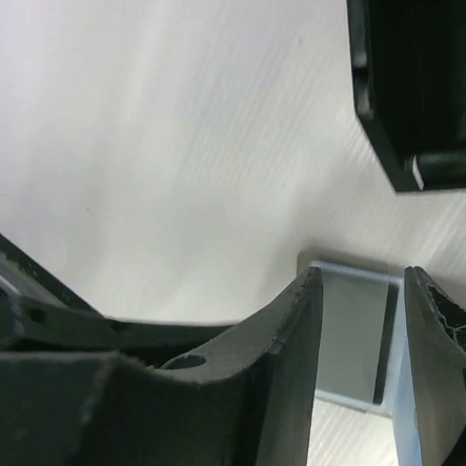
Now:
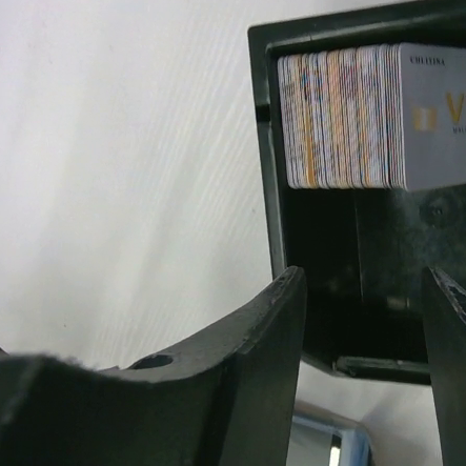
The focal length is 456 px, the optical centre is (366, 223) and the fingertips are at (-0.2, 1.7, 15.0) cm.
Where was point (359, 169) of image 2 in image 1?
out of view
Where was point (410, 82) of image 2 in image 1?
out of view
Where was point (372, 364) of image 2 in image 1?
[447, 165]
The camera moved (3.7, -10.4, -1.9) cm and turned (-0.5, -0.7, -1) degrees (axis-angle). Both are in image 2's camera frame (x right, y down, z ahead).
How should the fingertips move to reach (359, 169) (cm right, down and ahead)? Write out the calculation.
Same point in image 1: out of view, so can't triangulate
Estimated depth ≈ 17.4 cm
Right of the camera = (x - centre x) × depth / focal length = (359 - 366) × 17.4 / 456 = -0.3 cm
Down from the camera = (y - centre y) × depth / focal length = (169 - 223) × 17.4 / 456 = -2.1 cm
From the fingertips = (right, down, depth) - fingertips = (-0.3, -2.1, 17.4) - (-0.2, 1.7, 15.0) = (-0.1, -3.8, 2.4) cm
Is that point where the fingertips would close? no
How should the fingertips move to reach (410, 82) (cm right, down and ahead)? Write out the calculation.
Same point in image 1: out of view, so can't triangulate
Estimated depth ≈ 15.8 cm
Right of the camera = (x - centre x) × depth / focal length = (410 - 366) × 15.8 / 456 = 1.5 cm
Down from the camera = (y - centre y) × depth / focal length = (82 - 223) × 15.8 / 456 = -4.9 cm
From the fingertips = (right, down, depth) - fingertips = (1.5, -4.9, 15.8) - (-0.2, 1.7, 15.0) = (1.7, -6.6, 0.8) cm
Is that point where the fingertips would close? no
